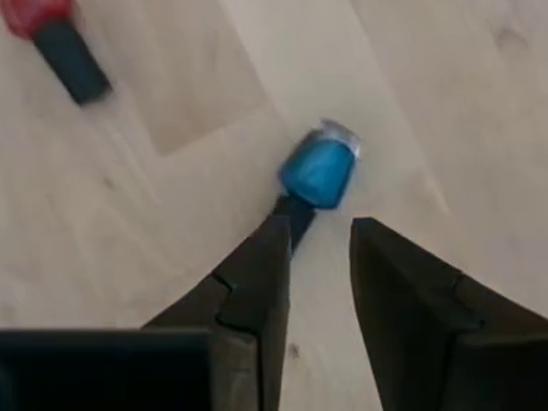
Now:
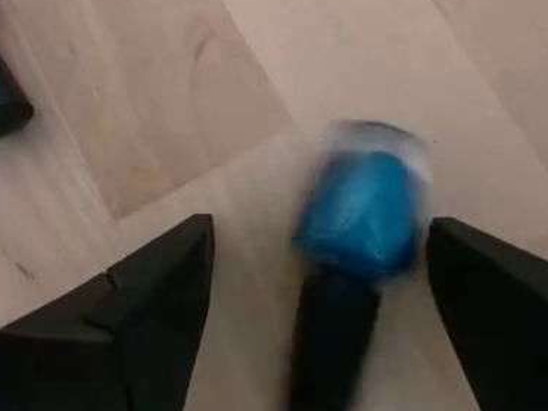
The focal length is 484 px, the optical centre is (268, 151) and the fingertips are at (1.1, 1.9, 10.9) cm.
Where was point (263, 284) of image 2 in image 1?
[246, 193]
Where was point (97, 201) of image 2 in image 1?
[151, 145]
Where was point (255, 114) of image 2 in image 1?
[246, 95]
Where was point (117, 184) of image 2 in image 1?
[161, 134]
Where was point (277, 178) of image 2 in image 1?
[259, 136]
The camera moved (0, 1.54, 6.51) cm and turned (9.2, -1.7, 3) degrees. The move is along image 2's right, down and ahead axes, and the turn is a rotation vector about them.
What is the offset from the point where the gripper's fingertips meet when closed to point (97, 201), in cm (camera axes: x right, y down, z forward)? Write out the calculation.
Same point in image 1: (151, 145)
Lens distortion: small
Corrected for the turn = (151, 145) rotated by (-9.2, 1.7, -3) degrees = (167, 229)
Disparity in x = 167 - 97 = 70 px
Pixels from centre = 167 - 268 = -101 px
Depth = (focal length × move right - pixels from centre × move ahead) / disparity = (484 × 0 - (-101) × 6.51) / 70 = (0 - (-657.51)) / 70 = 657.51 / 70 = 9.4 cm
Right of the camera = (x - centre x) × depth / focal length = (97 - 268) × 9.4 / 484 = -3.3 cm
Down from the camera = (y - centre y) × depth / focal length = (201 - 151) × 9.4 / 484 = 1.0 cm
From the fingertips = (right, down, depth) - fingertips = (-3.3, 1.0, 9.4) - (1.1, 1.9, 10.9) = (-4.4, -0.9, -1.5) cm
Between the fingers? maybe
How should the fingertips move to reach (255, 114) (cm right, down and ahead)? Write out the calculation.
Same point in image 1: (246, 95)
Lens distortion: small
Corrected for the turn = (246, 95) rotated by (-9.2, 1.7, -3) degrees = (260, 174)
Disparity in y = 174 - 114 = 60 px
Pixels from centre = 174 - 151 = 23 px
Depth = (focal length × move down - pixels from centre × move ahead) / disparity = (484 × 1.54 - 23 × 6.51) / 60 = (745.36 - 149.73) / 60 = 595.63 / 60 = 9.9 cm
Right of the camera = (x - centre x) × depth / focal length = (255 - 268) × 9.9 / 484 = -0.3 cm
Down from the camera = (y - centre y) × depth / focal length = (114 - 151) × 9.9 / 484 = -0.8 cm
From the fingertips = (right, down, depth) - fingertips = (-0.3, -0.8, 9.9) - (1.1, 1.9, 10.9) = (-1.4, -2.7, -1.0) cm
Between the fingers? no
